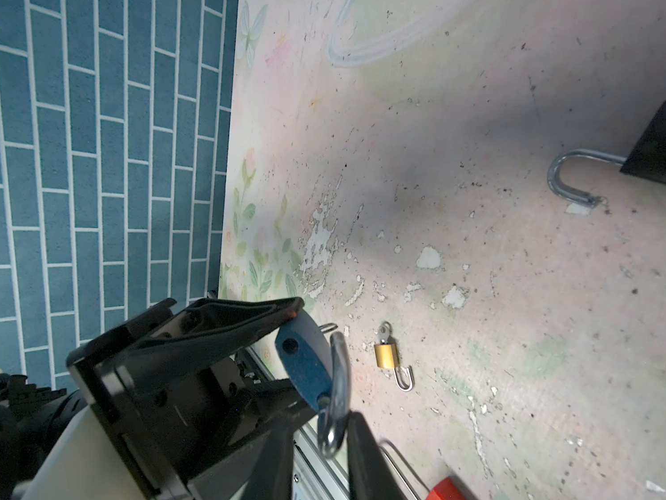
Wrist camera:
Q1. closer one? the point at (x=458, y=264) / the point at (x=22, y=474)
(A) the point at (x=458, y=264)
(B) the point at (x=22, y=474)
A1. (B)

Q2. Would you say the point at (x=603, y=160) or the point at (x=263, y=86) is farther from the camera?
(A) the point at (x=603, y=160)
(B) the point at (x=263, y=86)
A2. (B)

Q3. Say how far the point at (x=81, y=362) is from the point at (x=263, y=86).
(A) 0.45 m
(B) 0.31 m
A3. (A)

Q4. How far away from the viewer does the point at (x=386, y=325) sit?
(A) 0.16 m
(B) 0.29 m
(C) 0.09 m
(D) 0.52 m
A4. (B)

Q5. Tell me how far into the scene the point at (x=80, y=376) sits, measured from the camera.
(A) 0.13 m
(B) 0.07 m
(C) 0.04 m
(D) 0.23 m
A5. (A)

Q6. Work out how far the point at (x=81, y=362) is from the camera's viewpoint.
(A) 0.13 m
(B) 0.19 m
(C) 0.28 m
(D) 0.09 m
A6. (A)

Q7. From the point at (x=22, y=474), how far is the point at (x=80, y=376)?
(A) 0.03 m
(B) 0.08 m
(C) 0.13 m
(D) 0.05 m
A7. (B)

